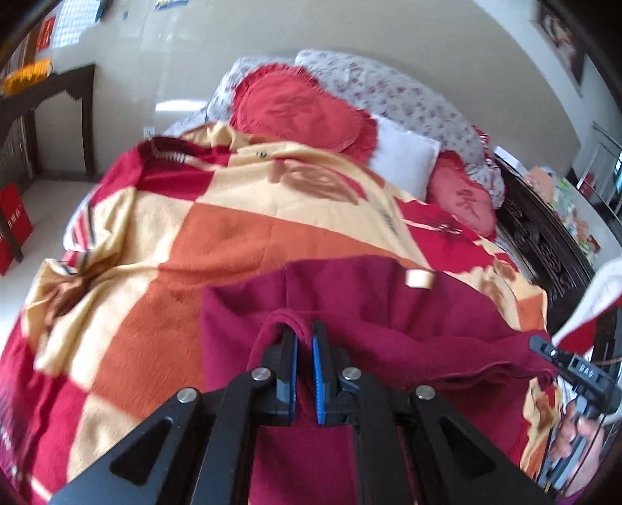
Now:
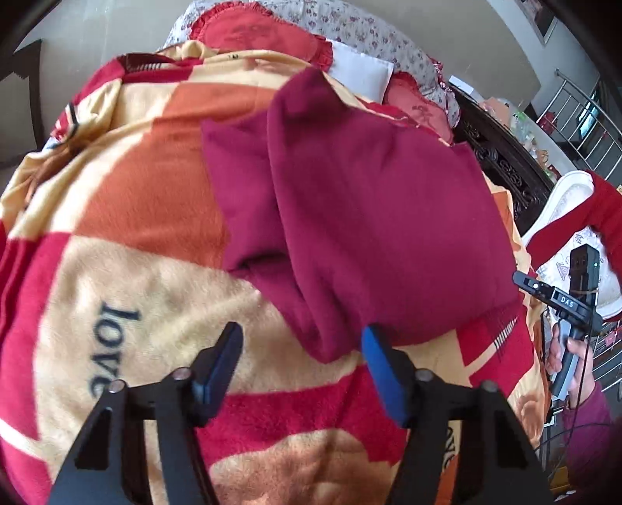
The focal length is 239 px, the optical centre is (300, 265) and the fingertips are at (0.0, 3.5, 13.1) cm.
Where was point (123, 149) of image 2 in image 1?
[130, 299]
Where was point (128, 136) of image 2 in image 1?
[135, 280]
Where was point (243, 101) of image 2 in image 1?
[253, 250]
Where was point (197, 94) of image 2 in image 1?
[207, 228]
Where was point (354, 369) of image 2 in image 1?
out of view
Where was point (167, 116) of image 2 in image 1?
[171, 263]
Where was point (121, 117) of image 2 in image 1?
[131, 246]
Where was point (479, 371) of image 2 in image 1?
out of view
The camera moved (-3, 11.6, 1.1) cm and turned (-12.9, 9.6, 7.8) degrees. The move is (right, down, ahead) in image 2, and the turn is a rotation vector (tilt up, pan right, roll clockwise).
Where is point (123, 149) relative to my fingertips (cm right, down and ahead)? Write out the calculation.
Same point in image 1: (130, 299)
Lens distortion: too large to triangulate
Depth ≈ 14.2 cm
Right of the camera ≈ -15.0 cm
Down from the camera ≈ -9.8 cm
From the fingertips = (right, down, depth) − fingertips = (-15.0, -9.8, 14.2) − (0.0, 3.5, 13.1) = (-15.0, -13.3, 1.1) cm
Would the fingertips close on that exact spot? no
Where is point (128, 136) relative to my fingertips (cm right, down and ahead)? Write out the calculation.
Same point in image 1: (135, 280)
Lens distortion: too large to triangulate
Depth ≈ 15.3 cm
Right of the camera ≈ -15.9 cm
Down from the camera ≈ -11.9 cm
From the fingertips = (right, down, depth) − fingertips = (-15.9, -11.9, 15.3) − (0.0, 3.5, 13.1) = (-15.9, -15.4, 2.2) cm
Would the fingertips close on that exact spot? no
